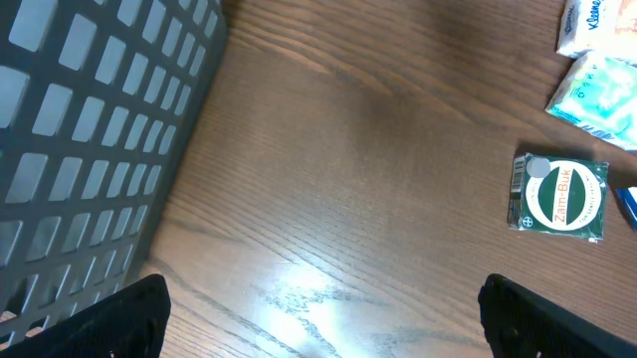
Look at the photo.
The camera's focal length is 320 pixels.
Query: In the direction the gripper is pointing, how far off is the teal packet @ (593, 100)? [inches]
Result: 7.2
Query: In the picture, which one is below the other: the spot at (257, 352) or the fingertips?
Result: the spot at (257, 352)
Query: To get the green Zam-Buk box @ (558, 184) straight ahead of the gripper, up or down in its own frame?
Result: down
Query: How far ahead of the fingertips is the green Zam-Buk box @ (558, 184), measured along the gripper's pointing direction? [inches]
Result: 6.2
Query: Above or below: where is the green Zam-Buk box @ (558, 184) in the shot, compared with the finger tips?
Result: above
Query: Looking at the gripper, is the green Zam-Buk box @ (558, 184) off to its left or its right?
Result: right
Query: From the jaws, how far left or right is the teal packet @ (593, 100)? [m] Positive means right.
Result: 0.216
